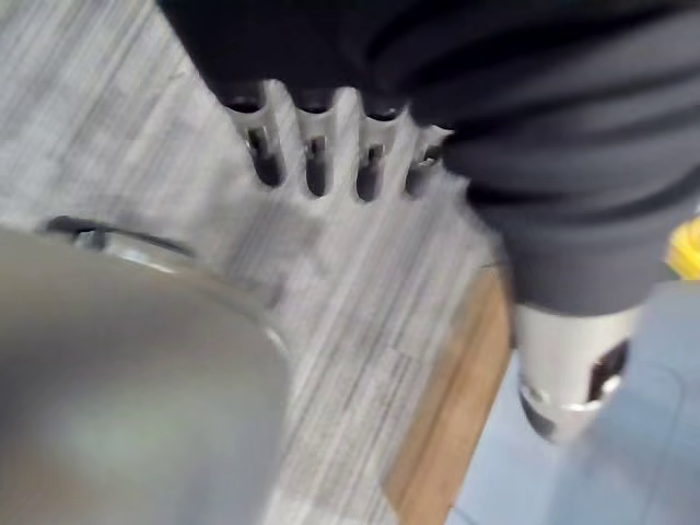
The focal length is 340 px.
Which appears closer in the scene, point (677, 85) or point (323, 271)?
point (677, 85)

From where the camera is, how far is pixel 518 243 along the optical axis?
112 millimetres

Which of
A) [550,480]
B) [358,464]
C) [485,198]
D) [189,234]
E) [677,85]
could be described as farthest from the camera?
[358,464]

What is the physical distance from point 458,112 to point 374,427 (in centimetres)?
63.3

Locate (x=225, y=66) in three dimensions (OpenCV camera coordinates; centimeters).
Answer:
(-3.6, -5.9, 9.2)

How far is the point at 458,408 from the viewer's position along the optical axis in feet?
2.191

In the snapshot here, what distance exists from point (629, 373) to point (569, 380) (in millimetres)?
333

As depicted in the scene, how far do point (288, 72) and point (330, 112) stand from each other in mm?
88

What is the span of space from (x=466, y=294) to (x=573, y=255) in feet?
1.966

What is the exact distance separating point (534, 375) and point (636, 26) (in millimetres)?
152

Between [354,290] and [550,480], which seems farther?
[354,290]

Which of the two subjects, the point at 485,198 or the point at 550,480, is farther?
the point at 550,480

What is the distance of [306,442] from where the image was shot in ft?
1.964

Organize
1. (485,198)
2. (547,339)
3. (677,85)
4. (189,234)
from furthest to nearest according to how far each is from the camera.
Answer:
1. (189,234)
2. (547,339)
3. (485,198)
4. (677,85)

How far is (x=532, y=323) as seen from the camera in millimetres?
145

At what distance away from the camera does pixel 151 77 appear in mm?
508

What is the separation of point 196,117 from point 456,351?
2.046 ft

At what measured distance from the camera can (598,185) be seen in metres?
0.085

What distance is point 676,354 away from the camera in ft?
1.191

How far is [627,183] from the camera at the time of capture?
84mm

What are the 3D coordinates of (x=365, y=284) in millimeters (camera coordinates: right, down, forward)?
(13, 4, 626)

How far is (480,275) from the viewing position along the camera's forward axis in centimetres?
69.2

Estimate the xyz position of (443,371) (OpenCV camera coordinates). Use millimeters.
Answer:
(170, 178, 678)
